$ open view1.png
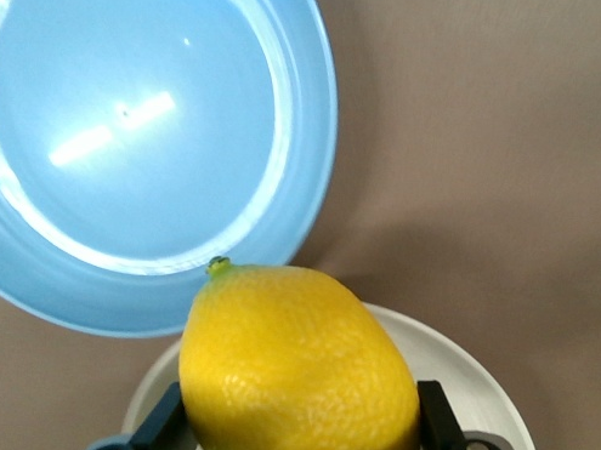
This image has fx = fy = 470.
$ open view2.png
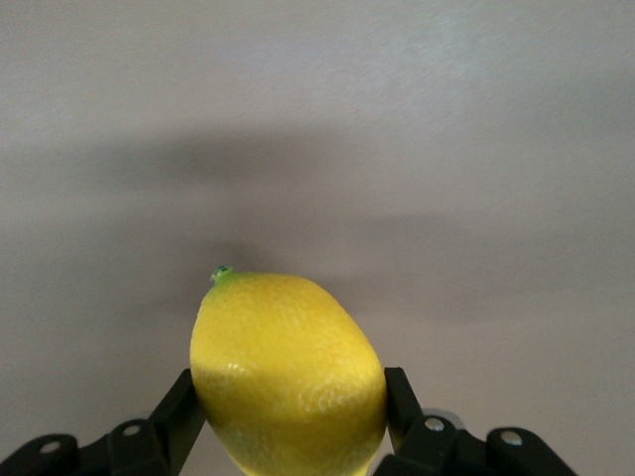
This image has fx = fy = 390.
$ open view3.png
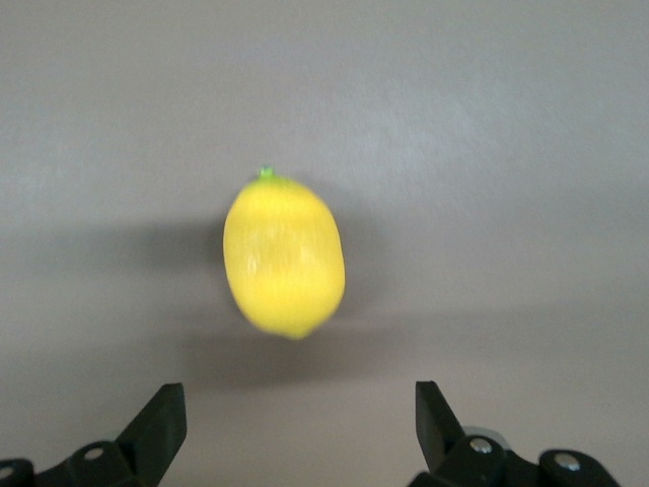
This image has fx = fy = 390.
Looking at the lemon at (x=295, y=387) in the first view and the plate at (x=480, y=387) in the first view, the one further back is the plate.
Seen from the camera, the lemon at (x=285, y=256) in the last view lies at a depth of 182 mm.
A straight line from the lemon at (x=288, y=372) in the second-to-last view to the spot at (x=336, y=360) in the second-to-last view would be 15 mm long.
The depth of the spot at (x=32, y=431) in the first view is 257 mm.
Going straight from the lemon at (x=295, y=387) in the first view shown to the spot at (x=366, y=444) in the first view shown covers 21 mm.
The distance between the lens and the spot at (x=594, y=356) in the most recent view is 233 mm.
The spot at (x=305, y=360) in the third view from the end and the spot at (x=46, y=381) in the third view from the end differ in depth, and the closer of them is the spot at (x=305, y=360) in the third view from the end.
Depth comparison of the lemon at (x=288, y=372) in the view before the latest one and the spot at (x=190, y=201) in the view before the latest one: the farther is the spot at (x=190, y=201) in the view before the latest one.
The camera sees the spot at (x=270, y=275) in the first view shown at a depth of 135 mm.
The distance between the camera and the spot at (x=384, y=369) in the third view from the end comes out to 117 mm.
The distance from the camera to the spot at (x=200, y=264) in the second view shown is 224 mm.
